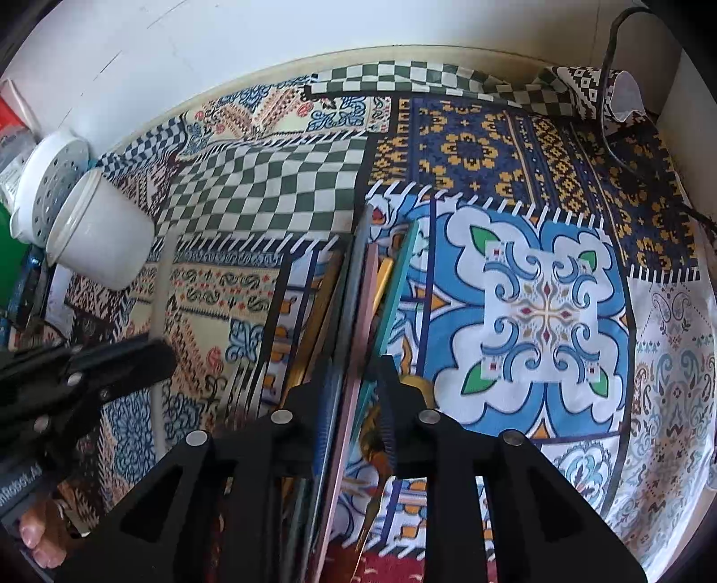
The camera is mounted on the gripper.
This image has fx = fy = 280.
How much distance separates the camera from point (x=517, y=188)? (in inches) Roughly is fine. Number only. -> 6
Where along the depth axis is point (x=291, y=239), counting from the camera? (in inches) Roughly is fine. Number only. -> 7
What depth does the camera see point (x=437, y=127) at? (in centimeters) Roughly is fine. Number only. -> 18
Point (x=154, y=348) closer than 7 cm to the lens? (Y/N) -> N
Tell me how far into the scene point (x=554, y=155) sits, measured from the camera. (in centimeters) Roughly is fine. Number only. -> 15
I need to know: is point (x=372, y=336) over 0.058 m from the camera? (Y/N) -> Y
